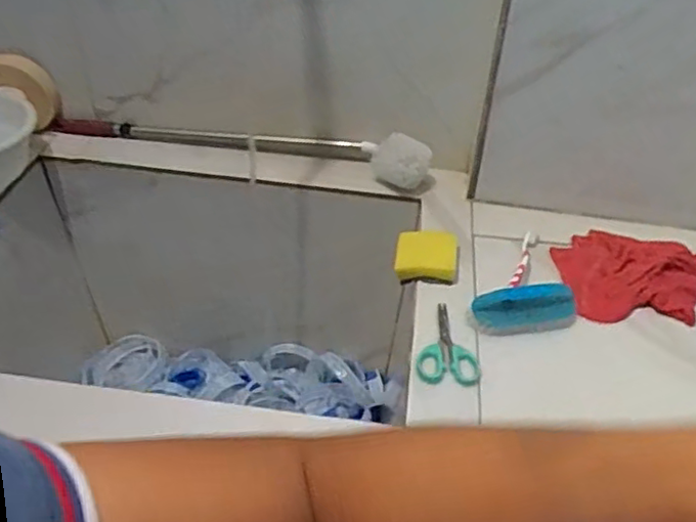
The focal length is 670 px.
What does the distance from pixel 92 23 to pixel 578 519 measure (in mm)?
991

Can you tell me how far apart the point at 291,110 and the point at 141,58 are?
0.243m

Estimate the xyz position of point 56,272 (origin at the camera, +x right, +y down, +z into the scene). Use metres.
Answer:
(-0.492, 0.020, 1.129)

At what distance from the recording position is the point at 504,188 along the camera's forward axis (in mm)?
933

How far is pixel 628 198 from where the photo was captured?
2.972 feet

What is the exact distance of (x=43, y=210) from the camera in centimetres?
107.3

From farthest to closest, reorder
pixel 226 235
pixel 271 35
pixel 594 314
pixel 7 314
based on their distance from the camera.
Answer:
pixel 7 314 → pixel 226 235 → pixel 271 35 → pixel 594 314

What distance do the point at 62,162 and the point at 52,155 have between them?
0.101ft

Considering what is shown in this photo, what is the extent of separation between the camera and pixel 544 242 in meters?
0.886

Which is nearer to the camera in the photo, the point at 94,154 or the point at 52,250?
the point at 94,154

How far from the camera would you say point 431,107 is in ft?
3.331

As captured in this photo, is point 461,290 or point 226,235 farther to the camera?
point 226,235

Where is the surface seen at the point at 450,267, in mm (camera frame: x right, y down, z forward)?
(124, 8, 806)

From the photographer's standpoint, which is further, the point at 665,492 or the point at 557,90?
the point at 557,90

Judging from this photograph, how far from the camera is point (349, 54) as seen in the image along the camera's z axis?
1.035 m

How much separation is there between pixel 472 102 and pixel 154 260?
57.4cm

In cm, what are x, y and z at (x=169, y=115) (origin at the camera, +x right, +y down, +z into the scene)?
(-27.3, -22.3, 102.1)

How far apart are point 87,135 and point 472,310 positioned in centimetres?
65.9

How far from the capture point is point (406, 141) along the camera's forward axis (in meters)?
0.956

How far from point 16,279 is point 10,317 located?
9.1 cm

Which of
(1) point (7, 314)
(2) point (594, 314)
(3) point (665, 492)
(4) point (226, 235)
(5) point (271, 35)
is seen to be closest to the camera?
(3) point (665, 492)

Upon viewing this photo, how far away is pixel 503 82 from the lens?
838 millimetres

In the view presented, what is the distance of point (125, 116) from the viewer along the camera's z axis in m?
1.020
